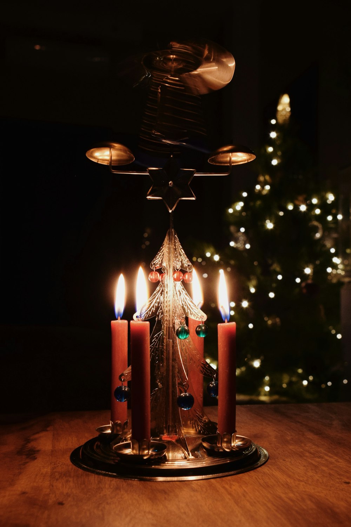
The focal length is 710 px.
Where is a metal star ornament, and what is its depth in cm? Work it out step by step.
Position in the image: (171, 184)
Endpoints: (160, 199), (181, 168)
Span in pixels = sqrt((181 - 160)**2 + (199 - 168)**2) = 37 px
True span ~ 2.8 cm
Distance from the camera = focal length * true span / span in pixels = 710 * 2.8 / 37 = 53.7 cm
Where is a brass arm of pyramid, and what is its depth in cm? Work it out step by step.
Position in the image: (127, 157)
Endpoints: (88, 157), (253, 157)
Span in pixels = 253 - 88 = 165 px
True span ~ 12.5 cm
Distance from the camera = focal length * true span / span in pixels = 710 * 12.5 / 165 = 53.8 cm
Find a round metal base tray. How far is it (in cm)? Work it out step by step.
Position in the image: (165, 466)
Endpoints: (70, 460), (263, 463)
Span in pixels = sqrt((263 - 70)**2 + (463 - 460)**2) = 193 px
True span ~ 12.9 cm
Distance from the camera = focal length * true span / span in pixels = 710 * 12.9 / 193 = 47.5 cm
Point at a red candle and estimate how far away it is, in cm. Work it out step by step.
Position in the image: (140, 366)
Endpoints: (140, 267), (141, 439)
Span in pixels = sqrt((141 - 140)**2 + (439 - 267)**2) = 172 px
True span ~ 11.5 cm
Distance from the camera = focal length * true span / span in pixels = 710 * 11.5 / 172 = 47.5 cm
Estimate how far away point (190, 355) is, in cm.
51.9
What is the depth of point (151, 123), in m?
0.53
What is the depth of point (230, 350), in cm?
48.9
